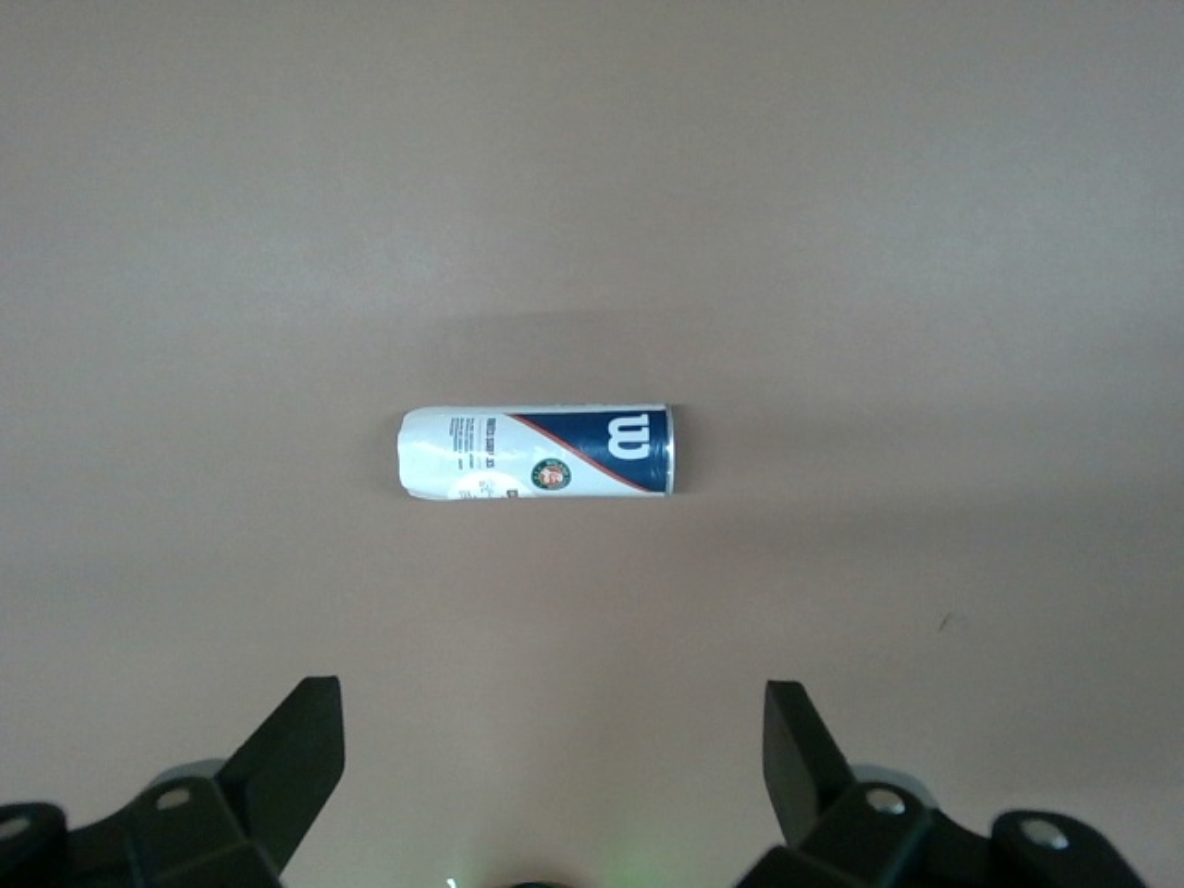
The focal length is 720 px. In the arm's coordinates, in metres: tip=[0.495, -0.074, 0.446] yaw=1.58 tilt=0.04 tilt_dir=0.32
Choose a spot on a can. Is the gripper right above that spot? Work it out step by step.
Can: at (589, 448)
Spot straight below the gripper: (579, 472)
Offset right in the picture ≈ 0.008 m
Offset up in the picture ≈ 0.018 m
Picture right, in the arm's axes = (cos(yaw), sin(yaw)) = (cos(1.58), sin(1.58)) = (-0.009, 1.000)
Picture up, in the arm's axes = (-sin(yaw), cos(yaw)) = (-1.000, -0.009)
Move = offset right × picture right + offset up × picture up = 0.008 × (-0.009, 1.000) + 0.018 × (-1.000, -0.009) = (-0.018, 0.008) m
New position = tip + move = (0.495, -0.074) + (-0.018, 0.008) = (0.477, -0.066) m
Distance to move = √((-0.018)² + 0.008²) = 0.01970 m
Lined up (within 0.02 m)? 0.01970 < 0.02, so yes
